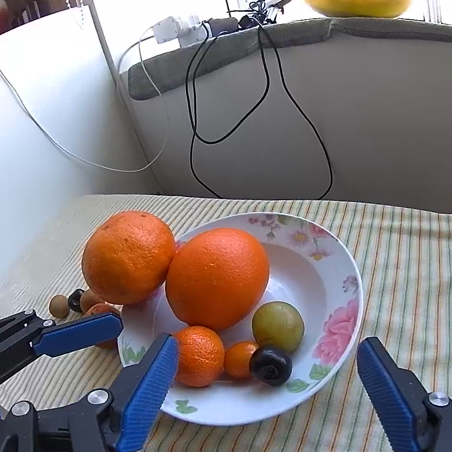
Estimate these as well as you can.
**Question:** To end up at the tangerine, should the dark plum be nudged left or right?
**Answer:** left

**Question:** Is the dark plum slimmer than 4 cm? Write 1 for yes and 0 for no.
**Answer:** 1

